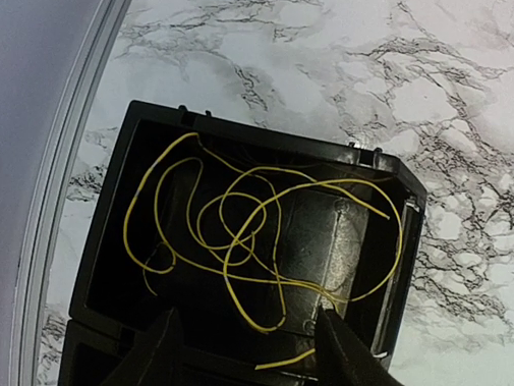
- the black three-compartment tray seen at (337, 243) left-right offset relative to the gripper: Right by 6.1 cm.
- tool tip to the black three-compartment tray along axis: 11.2 cm.
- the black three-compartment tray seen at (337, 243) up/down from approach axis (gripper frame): Down by 6.4 cm.
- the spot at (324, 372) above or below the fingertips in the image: Below.
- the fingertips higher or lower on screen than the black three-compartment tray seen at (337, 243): Lower.
